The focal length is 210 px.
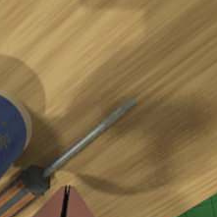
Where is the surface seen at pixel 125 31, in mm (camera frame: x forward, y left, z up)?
(147, -10, 48)

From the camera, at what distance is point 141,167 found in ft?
0.54

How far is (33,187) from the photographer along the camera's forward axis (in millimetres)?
134

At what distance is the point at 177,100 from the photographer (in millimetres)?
158

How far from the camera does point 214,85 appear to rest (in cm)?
15.9

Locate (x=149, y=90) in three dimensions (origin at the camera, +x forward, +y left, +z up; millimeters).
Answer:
(155, -28, 11)

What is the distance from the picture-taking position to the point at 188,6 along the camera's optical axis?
0.488 feet

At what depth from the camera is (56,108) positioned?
0.491ft

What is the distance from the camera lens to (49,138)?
0.501 feet

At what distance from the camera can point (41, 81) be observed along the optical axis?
146 mm

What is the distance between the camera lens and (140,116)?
0.16m
